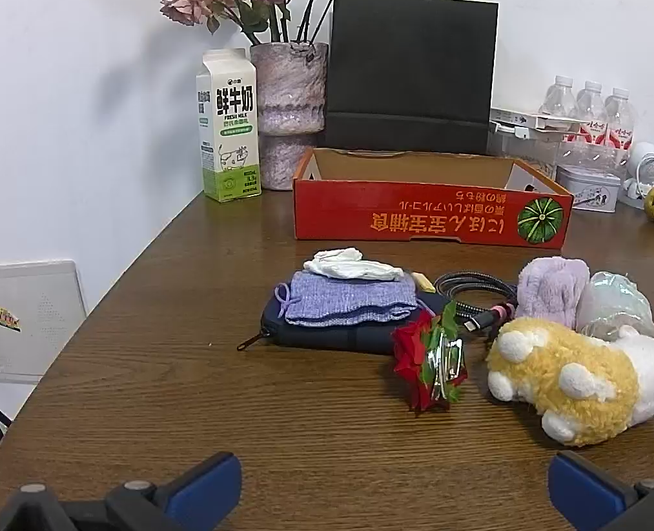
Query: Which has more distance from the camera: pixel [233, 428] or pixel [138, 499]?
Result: pixel [233, 428]
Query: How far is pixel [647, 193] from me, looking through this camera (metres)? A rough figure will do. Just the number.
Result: 0.78
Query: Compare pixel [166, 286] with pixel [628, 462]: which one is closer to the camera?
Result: pixel [628, 462]
